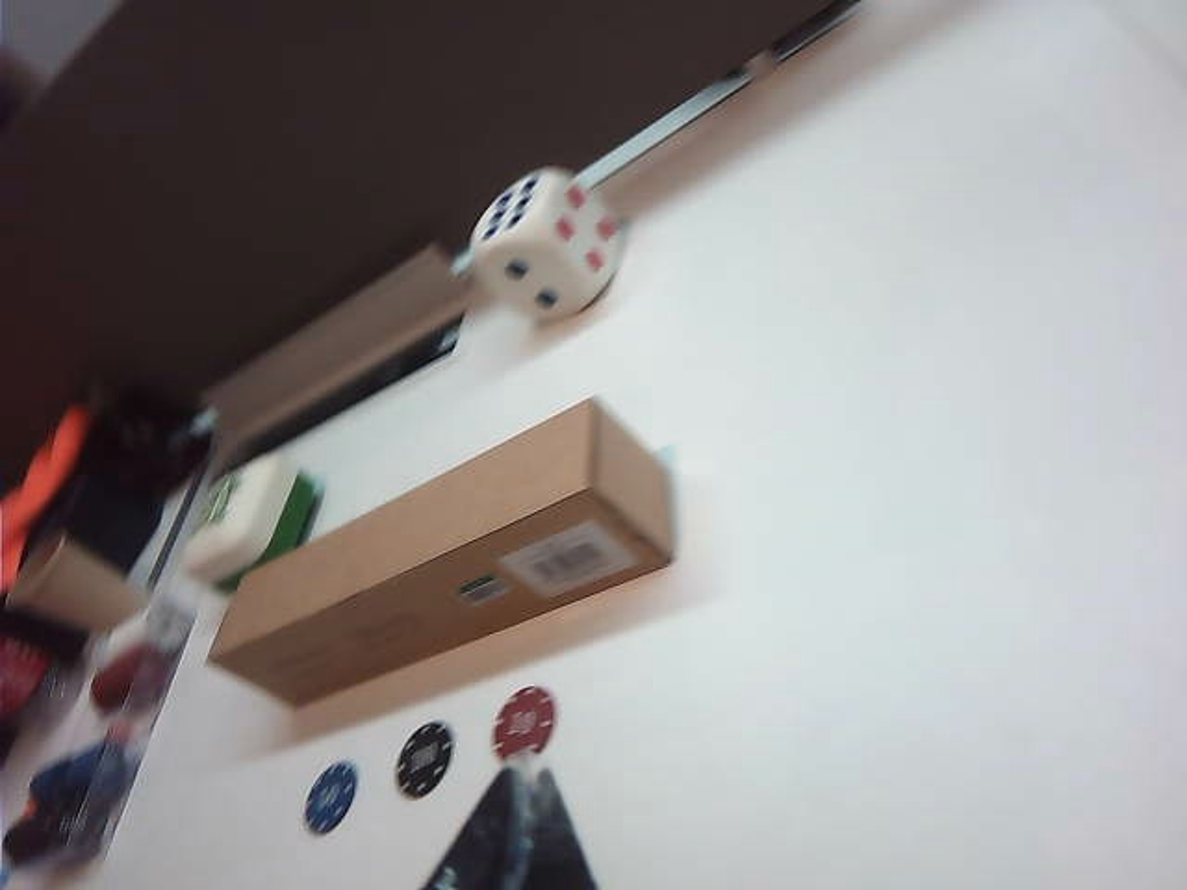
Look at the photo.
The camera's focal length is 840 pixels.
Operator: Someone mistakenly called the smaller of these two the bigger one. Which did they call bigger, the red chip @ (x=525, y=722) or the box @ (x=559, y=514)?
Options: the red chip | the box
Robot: the red chip
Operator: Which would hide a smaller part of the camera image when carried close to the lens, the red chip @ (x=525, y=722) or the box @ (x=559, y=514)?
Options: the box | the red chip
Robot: the red chip
